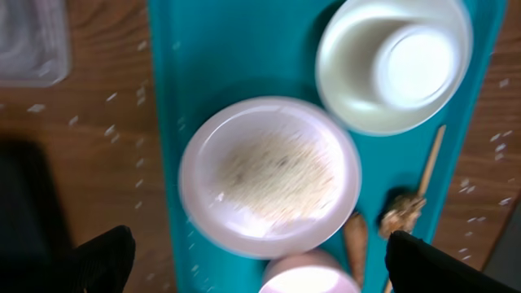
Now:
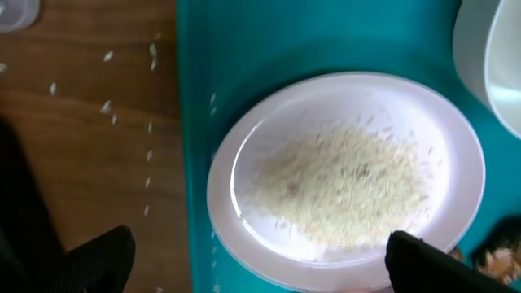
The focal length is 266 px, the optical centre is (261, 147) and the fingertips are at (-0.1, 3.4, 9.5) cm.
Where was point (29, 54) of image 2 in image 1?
[60, 99]
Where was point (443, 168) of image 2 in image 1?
[338, 156]
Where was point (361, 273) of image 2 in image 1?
[298, 241]
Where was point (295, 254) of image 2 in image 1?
[251, 230]
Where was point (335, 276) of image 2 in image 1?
[281, 245]
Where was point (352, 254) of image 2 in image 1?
[291, 226]
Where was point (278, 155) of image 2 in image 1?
[226, 155]
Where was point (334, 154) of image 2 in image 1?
[263, 151]
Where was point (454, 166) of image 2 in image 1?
[344, 155]
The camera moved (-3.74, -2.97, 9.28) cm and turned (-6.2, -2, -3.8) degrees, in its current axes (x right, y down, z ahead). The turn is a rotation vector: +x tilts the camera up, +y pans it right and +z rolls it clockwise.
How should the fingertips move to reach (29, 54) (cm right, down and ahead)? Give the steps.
In image 1: (60, 99)
Lens distortion: small
Corrected for the turn = (60, 99) rotated by (6.2, 2, 3.8) degrees = (73, 57)
Disparity in x = 73 - 29 = 44 px
Pixels from centre = 73 - 261 = -188 px
Depth = (focal length × move right - pixels from centre × move ahead) / disparity = (266 × (-3.74) - (-188) × 9.28) / 44 = (-994.84 - (-1744.64)) / 44 = 749.8 / 44 = 17.0 cm
Right of the camera ≈ -15.0 cm
Down from the camera ≈ -6.0 cm
From the fingertips = (right, down, depth) - fingertips = (-15.0, -6.0, 17.0) - (-0.1, 3.4, 9.5) = (-14.9, -9.4, 7.5) cm
Is that point where the fingertips would close? no
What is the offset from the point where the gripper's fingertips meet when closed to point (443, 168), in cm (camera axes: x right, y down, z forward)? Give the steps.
In image 1: (338, 156)
Lens distortion: small
Corrected for the turn = (338, 156) rotated by (6.2, 2, 3.8) degrees = (348, 133)
Disparity in x = 348 - 443 = -95 px
Pixels from centre = 348 - 261 = 87 px
Depth = (focal length × move right - pixels from centre × move ahead) / disparity = (266 × (-3.74) - 87 × 9.28) / (-95) = (-994.84 - 807.36) / (-95) = -1802.2 / (-95) = 19.0 cm
Right of the camera ≈ 13.2 cm
Down from the camera ≈ 1.5 cm
From the fingertips = (right, down, depth) - fingertips = (13.2, 1.5, 19.0) - (-0.1, 3.4, 9.5) = (13.3, -1.9, 9.5) cm
Is that point where the fingertips would close? no
